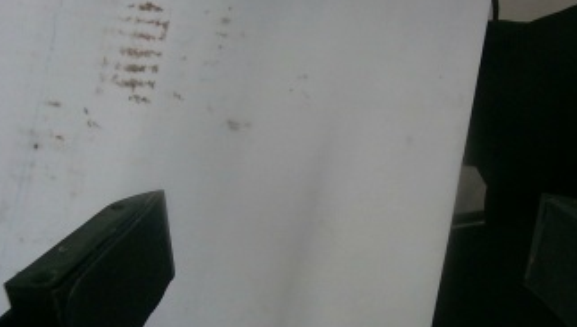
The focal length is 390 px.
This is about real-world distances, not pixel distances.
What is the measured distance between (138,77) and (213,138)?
0.068 m

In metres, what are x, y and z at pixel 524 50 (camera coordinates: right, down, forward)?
(0.234, -0.112, 0.375)

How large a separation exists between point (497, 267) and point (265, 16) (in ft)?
1.031

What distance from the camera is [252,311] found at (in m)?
0.262

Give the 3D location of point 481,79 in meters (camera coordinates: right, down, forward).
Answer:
(0.197, -0.086, 0.387)

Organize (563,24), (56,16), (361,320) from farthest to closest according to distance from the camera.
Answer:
(563,24)
(56,16)
(361,320)

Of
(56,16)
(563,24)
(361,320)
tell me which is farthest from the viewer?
(563,24)

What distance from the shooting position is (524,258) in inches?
14.23

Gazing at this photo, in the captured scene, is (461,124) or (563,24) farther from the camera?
(563,24)

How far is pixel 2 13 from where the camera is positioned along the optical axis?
287 mm

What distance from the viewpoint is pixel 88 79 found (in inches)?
11.04

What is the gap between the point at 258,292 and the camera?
26.3cm

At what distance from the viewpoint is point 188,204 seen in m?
0.270

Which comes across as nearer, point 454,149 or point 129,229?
point 129,229

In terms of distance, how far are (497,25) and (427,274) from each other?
0.958 ft

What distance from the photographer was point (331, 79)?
0.276 m

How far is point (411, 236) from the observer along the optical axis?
0.867ft

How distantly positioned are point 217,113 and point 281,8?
8.9 cm

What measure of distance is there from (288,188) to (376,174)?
0.203ft

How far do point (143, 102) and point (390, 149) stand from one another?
0.576ft

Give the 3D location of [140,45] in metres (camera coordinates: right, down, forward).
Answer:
(-0.104, -0.083, 0.282)

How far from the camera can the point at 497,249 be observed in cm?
37.9

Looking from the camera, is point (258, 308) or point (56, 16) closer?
point (258, 308)
